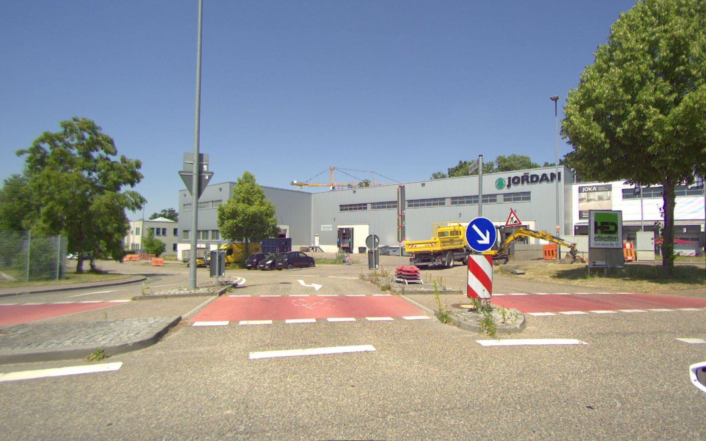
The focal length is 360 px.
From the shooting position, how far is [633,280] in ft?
38.8

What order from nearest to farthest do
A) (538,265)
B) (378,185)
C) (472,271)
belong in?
(472,271)
(538,265)
(378,185)

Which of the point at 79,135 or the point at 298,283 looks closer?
the point at 298,283

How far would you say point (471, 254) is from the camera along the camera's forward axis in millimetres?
6398

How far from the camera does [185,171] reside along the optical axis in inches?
354

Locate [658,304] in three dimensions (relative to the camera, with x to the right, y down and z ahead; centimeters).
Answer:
(655, 170, 784)

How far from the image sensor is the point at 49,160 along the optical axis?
19.5 m

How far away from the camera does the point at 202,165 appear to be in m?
9.06

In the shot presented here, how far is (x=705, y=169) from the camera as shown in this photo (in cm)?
1120

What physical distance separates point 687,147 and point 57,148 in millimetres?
28857

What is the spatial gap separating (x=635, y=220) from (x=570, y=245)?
3146 centimetres

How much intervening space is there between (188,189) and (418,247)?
16606mm

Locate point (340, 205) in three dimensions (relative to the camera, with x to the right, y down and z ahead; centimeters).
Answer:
(-338, -363, 7886)

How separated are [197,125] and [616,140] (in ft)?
45.5

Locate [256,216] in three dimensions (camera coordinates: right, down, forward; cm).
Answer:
(-989, -65, 3603)

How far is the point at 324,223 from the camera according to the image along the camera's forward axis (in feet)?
230

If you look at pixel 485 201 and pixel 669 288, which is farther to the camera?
pixel 485 201

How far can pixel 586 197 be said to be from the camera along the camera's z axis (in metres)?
46.3

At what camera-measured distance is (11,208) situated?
90.6 ft

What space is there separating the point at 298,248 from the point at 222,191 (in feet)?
57.7

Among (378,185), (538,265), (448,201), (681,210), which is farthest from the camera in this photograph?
(378,185)

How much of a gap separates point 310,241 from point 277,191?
12099 millimetres

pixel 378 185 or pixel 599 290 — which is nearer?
pixel 599 290
